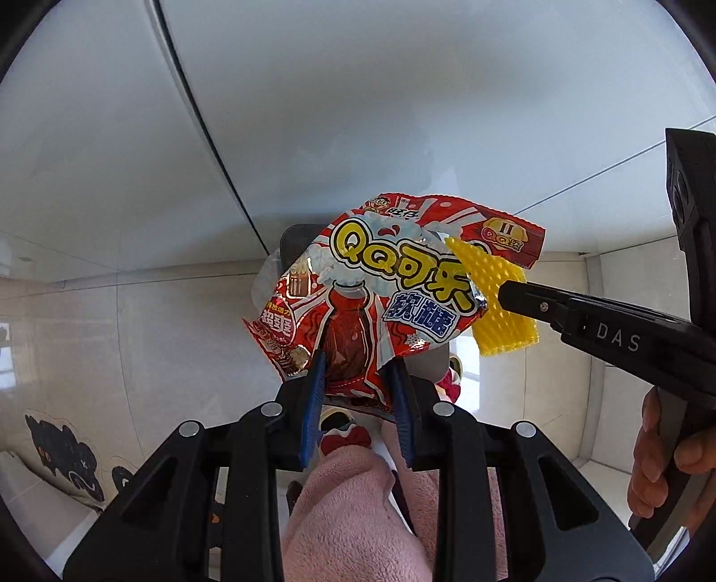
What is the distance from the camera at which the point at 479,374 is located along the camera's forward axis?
70.6 centimetres

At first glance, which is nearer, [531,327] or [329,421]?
[531,327]

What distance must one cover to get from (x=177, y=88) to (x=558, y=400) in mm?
1225

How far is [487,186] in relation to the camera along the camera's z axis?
0.865 feet

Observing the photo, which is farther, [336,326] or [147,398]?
[147,398]

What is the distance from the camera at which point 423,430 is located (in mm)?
70

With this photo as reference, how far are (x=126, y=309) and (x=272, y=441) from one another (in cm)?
72.9

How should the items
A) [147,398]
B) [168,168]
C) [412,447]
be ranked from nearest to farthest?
[412,447] < [168,168] < [147,398]

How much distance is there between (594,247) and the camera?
2.144ft

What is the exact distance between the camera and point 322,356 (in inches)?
4.24

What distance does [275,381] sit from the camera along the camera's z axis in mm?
589

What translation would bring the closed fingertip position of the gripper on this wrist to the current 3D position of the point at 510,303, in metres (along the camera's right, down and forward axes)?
(0.086, -0.026, 0.008)

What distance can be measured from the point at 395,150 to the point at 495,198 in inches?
6.90

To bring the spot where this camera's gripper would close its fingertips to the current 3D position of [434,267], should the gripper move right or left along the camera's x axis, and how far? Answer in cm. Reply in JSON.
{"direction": "right", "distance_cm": 3.4}

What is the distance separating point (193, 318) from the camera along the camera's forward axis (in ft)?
1.83

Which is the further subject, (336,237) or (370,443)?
(370,443)

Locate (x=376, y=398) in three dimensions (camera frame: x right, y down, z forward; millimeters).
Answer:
(8, 46, 109)

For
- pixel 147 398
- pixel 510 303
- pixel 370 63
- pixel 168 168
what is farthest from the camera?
pixel 147 398

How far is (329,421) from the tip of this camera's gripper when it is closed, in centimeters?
53.7

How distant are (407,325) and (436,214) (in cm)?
6.6

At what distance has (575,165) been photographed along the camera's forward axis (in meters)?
0.19

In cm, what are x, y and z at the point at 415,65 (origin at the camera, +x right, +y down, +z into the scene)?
(2.9, -11.4, 10.4)

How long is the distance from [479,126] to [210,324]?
2.038 feet

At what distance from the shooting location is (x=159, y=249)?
0.37m

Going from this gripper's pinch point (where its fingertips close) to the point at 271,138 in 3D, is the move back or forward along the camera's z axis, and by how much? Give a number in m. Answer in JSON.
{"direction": "forward", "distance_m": 0.030}

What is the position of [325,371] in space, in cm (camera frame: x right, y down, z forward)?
(-1.4, 3.6, 11.5)

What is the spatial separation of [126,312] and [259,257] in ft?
1.36
